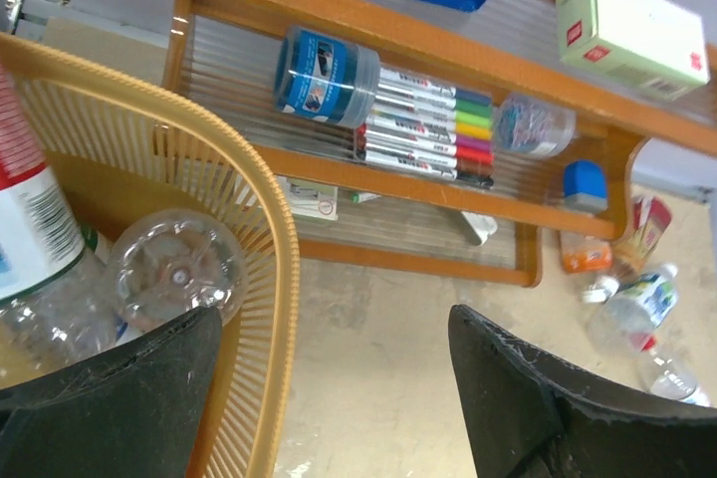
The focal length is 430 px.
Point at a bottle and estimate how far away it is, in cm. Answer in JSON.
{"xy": [625, 321], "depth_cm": 64.0}
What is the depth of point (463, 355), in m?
0.13
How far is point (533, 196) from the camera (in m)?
0.45
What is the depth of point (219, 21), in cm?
35.3
